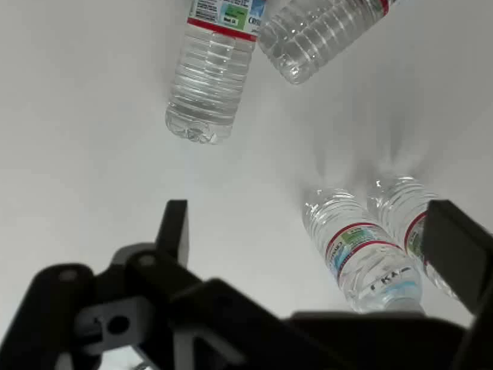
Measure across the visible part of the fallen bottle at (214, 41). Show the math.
Physical size ≈ 6.0 cm
Edges: (185, 35), (253, 50)
Apparent size = √((253 − 185)² + (50 − 35)²) = 70 px
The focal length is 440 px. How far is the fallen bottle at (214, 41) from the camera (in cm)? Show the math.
Distance from the camera = focal length × physical size ÷ apparent size = 440 × 6.0 ÷ 70 = 37.7 cm
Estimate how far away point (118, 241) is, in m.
0.499
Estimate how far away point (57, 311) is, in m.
0.095
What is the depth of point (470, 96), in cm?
47.5
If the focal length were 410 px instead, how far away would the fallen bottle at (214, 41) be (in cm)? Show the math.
Distance from the camera = focal length × physical size ÷ apparent size = 410 × 6.0 ÷ 70 = 35.1 cm
